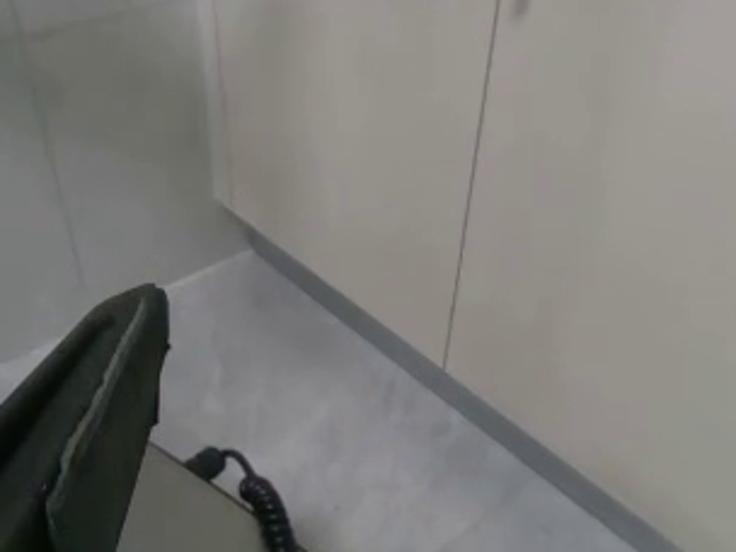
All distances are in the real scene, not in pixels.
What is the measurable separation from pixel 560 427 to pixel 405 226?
0.264m

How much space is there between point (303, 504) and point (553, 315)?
35.9 centimetres

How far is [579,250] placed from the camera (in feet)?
2.170

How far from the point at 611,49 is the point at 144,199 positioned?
0.675 metres

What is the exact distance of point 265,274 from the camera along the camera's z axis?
1.163m

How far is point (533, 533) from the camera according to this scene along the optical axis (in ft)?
2.736

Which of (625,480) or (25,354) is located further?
(25,354)

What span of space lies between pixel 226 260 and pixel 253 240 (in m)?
0.049

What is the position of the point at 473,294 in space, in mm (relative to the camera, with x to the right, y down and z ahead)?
(110, 21, 796)

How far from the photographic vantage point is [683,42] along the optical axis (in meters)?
0.517

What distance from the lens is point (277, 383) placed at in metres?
1.005

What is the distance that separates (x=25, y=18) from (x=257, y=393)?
48.8 centimetres

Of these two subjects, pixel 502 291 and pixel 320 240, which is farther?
pixel 320 240

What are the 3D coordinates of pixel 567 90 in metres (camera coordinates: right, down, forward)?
(0.156, -0.141, 0.607)

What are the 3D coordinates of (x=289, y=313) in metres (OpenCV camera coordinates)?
(-0.106, 0.056, 1.102)

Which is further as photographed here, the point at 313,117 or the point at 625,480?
the point at 313,117

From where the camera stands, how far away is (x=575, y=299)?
2.263 ft

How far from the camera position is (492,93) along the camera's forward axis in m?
0.668

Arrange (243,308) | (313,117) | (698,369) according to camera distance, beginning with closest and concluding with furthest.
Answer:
1. (698,369)
2. (313,117)
3. (243,308)

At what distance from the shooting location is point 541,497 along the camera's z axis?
86.8 centimetres

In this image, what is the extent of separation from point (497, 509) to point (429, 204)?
34.9 cm

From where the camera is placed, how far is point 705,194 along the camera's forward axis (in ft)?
1.799

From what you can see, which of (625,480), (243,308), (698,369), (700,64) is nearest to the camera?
(700,64)
